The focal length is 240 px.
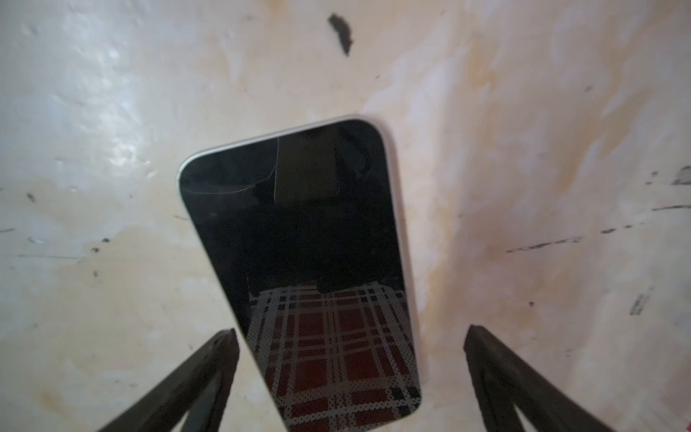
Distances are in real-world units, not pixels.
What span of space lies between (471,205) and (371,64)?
73mm

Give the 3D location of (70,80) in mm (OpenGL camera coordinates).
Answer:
(-87, 38, -75)

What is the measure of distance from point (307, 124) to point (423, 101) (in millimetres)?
46

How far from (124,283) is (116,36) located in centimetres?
8.4

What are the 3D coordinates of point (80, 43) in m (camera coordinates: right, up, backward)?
(-0.081, 0.048, -0.073)

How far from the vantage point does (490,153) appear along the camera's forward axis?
107 millimetres

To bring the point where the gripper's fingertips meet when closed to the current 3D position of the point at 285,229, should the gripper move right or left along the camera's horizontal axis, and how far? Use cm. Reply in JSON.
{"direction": "left", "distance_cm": 2.7}

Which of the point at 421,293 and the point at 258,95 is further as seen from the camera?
the point at 421,293

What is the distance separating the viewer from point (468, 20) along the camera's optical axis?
0.288 ft

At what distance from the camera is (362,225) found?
0.347ft

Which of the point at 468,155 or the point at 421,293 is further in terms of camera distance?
the point at 421,293

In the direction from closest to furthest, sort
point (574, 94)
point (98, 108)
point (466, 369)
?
point (98, 108), point (574, 94), point (466, 369)

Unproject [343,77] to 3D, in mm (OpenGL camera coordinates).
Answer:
(-2, 45, -87)

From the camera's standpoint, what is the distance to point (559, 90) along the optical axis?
0.335ft

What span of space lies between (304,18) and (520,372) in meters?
0.121

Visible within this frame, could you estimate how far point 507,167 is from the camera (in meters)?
0.110

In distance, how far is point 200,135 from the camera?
86mm

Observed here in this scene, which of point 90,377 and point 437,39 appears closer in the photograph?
point 437,39

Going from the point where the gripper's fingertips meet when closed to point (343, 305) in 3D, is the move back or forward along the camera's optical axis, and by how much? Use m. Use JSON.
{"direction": "forward", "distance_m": 0.023}

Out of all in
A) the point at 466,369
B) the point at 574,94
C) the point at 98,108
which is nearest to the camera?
the point at 98,108

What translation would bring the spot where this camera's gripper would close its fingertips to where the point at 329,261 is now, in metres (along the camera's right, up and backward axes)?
(-0.009, 0.030, -0.014)

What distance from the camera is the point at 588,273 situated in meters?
0.142

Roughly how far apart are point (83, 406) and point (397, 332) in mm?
155

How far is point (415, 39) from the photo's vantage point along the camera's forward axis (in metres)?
0.087

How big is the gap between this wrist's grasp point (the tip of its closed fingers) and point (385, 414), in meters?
0.091

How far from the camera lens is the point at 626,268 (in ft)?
0.480

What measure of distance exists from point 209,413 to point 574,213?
7.14 inches
